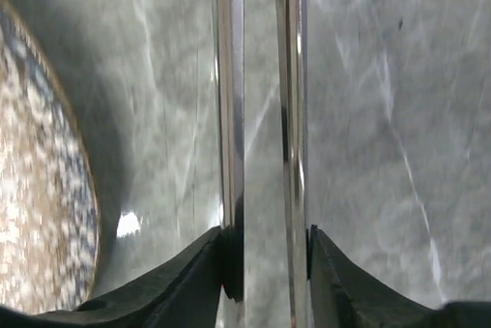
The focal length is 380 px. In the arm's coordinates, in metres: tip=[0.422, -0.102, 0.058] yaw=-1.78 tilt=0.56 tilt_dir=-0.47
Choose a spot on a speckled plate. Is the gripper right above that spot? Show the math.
Speckled plate: at (30, 203)
Where the gripper would land: (254, 195)
Gap right in the picture ≈ -0.101 m
Gap up in the picture ≈ 0.007 m, after correcting for the viewing angle (in raw pixels, the point is below the landing spot)
Picture right, in the arm's axes = (cos(yaw), sin(yaw)) = (cos(-1.78), sin(-1.78)) = (-0.208, -0.978)
Picture up, in the arm's axes = (-sin(yaw), cos(yaw)) = (0.978, -0.208)
Move = gap right * picture right + gap up * picture up = -0.101 * (-0.208, -0.978) + 0.007 * (0.978, -0.208) = (0.028, 0.097) m
Target = tip + move = (0.422, -0.102) + (0.028, 0.097) = (0.450, -0.005) m
Distance to move = sqrt(0.028^2 + 0.097^2) = 0.101 m
Lined up (within 0.02 m)? 0.101 >= 0.02, so no
